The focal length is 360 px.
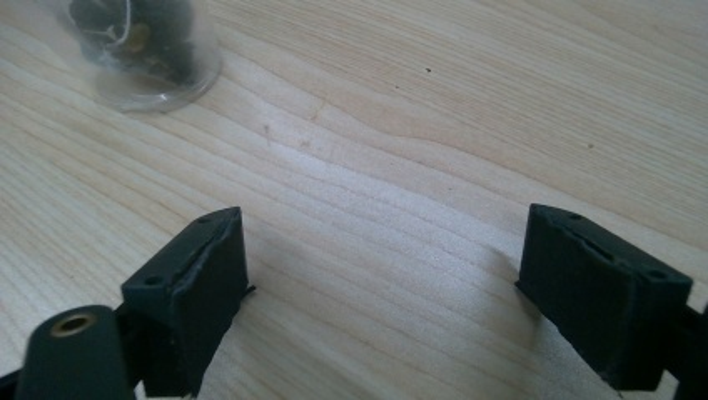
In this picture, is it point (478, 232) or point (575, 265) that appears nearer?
point (575, 265)

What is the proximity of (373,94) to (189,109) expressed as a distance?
0.068 meters

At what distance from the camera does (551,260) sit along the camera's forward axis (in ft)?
0.252

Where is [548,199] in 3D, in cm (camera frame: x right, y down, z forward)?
(6.2, 0.0, 11.6)

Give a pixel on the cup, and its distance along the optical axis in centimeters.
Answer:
(142,50), 11.5 centimeters

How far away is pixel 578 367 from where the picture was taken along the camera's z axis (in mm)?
92

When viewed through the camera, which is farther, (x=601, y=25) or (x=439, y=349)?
(x=601, y=25)

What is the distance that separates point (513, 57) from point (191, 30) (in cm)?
12.3

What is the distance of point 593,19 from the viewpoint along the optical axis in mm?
160

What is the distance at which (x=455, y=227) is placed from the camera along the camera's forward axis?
0.111m

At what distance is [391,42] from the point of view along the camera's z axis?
0.499 ft

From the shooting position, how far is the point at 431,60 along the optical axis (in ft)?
0.481

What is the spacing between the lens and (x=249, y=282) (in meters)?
0.103

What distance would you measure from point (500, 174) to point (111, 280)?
0.123 metres

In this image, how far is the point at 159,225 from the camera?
0.111 metres

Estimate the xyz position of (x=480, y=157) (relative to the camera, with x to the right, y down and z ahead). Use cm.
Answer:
(4.3, -1.4, 12.3)

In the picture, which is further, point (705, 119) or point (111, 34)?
point (705, 119)

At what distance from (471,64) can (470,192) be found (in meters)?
0.061
